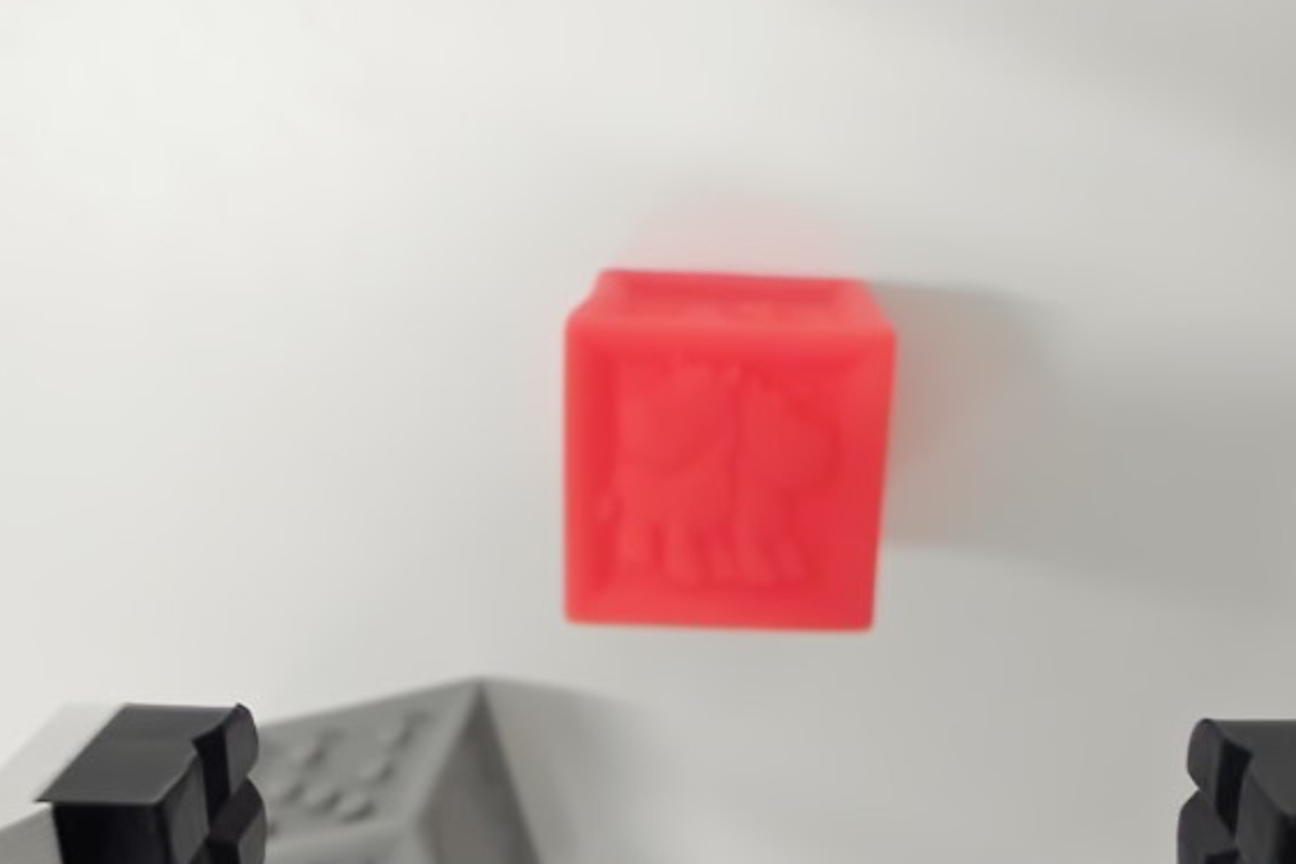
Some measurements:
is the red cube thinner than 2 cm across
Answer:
no
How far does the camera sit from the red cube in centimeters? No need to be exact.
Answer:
19
